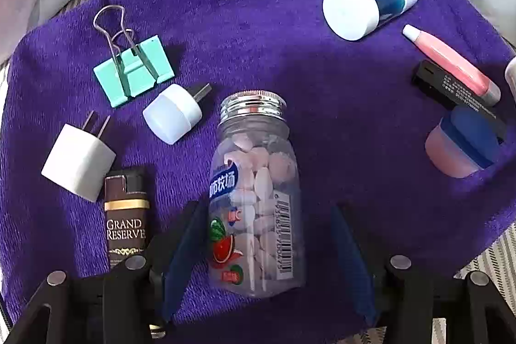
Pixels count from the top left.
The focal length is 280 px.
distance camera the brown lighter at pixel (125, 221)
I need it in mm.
110 mm
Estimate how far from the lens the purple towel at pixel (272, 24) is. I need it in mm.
175 mm
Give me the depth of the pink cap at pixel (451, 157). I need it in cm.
12.2 cm
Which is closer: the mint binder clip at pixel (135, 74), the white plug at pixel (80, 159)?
the white plug
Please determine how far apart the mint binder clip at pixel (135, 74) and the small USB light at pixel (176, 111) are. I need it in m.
0.042 m
